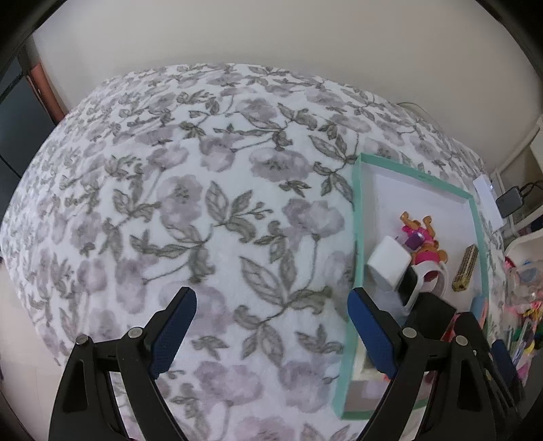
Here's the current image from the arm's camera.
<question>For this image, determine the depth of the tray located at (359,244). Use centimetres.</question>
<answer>19.0</answer>
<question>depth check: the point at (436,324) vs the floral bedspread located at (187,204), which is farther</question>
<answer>floral bedspread located at (187,204)</answer>
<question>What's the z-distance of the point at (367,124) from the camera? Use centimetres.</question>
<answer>29.1</answer>
